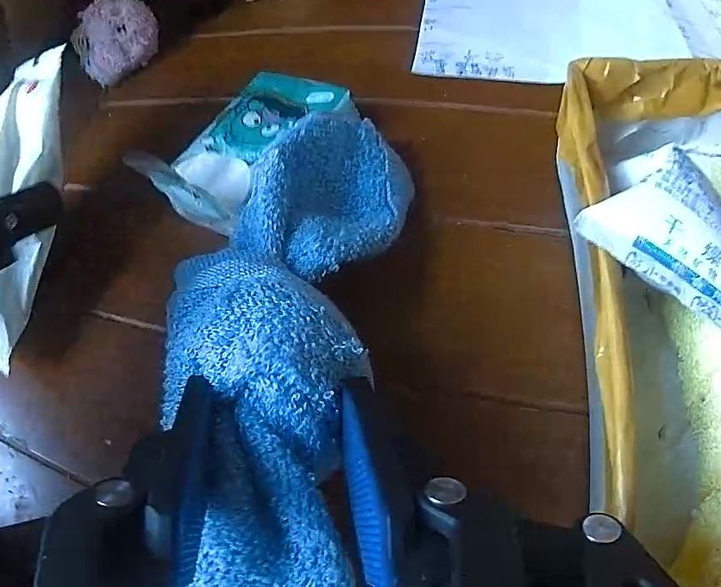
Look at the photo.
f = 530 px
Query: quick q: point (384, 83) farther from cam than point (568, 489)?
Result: Yes
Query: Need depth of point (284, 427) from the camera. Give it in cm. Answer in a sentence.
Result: The distance from the camera to point (284, 427) comes out to 11.1 cm.
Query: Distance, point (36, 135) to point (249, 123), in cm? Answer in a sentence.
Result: The actual distance between point (36, 135) and point (249, 123) is close to 8.8 cm.
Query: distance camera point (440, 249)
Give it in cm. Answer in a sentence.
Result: From the viewpoint of this photo, point (440, 249) is 18.7 cm away.
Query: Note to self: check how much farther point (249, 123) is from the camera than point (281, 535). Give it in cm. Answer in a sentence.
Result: The distance from the camera to point (249, 123) minus the distance to point (281, 535) comes out to 10.7 cm.
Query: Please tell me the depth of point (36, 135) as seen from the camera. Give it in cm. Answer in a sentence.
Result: The image puts point (36, 135) at a depth of 16.7 cm.
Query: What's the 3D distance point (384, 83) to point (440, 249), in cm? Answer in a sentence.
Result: In the real scene, point (384, 83) and point (440, 249) are separated by 9.8 cm, point to point.
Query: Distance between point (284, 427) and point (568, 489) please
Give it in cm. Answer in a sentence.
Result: The direct distance between point (284, 427) and point (568, 489) works out to 8.8 cm.
